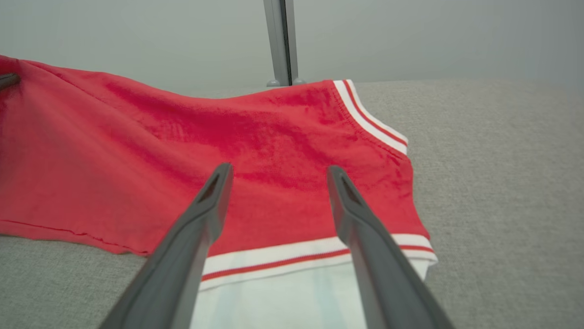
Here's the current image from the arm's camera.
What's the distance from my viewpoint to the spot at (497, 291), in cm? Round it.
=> Roughly 14 centimetres.
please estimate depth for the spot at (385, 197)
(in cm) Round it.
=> About 17 centimetres from the camera.
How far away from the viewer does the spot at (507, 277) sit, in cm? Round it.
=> I'd estimate 14 centimetres.
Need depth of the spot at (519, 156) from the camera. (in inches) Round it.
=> It's roughly 8 inches from the lens.
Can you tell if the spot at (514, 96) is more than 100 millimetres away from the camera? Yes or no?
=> Yes
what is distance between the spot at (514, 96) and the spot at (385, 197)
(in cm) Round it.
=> Around 26 centimetres, point to point.
